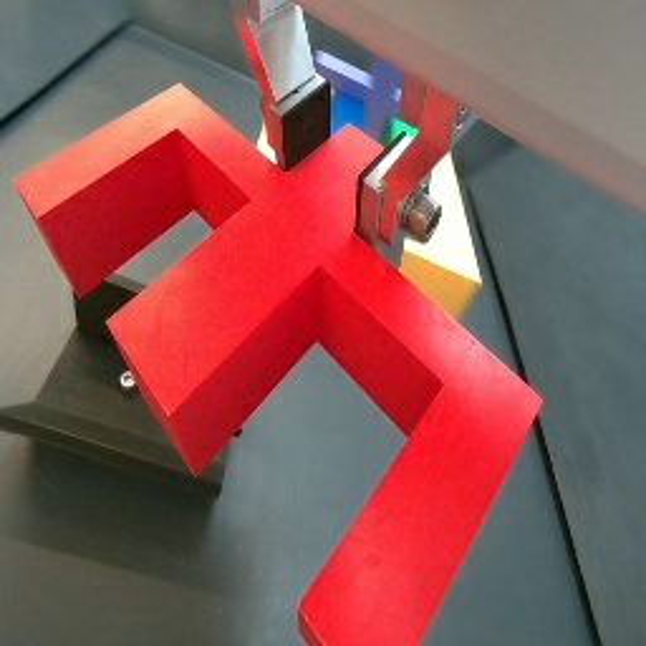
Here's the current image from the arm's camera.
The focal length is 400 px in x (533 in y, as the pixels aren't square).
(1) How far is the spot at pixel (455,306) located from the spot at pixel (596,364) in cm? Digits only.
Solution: 13
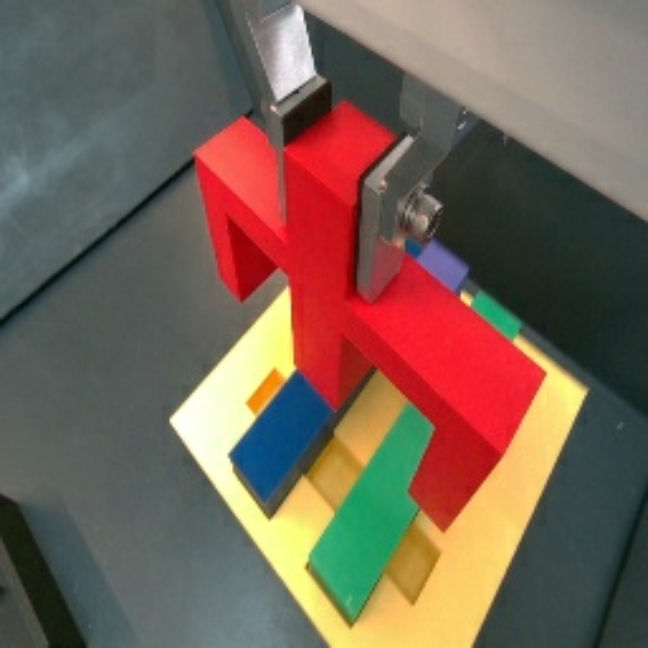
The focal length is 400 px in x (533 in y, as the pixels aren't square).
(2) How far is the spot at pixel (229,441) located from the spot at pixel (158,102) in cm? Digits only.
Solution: 35
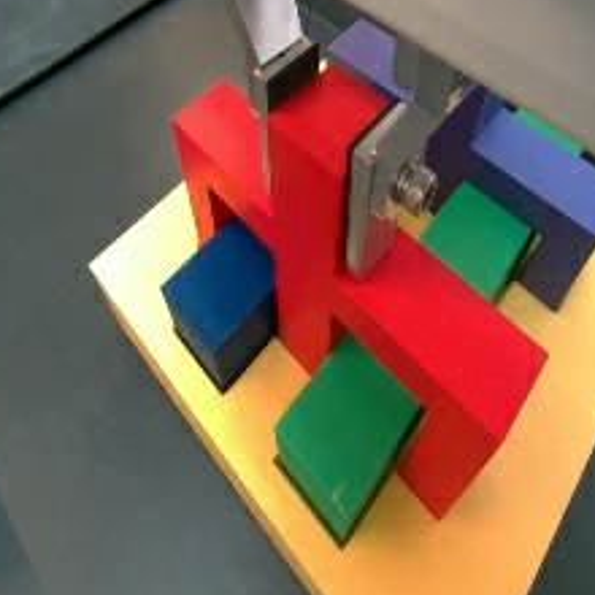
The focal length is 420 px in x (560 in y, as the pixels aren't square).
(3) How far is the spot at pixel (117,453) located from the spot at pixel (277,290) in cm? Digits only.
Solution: 13
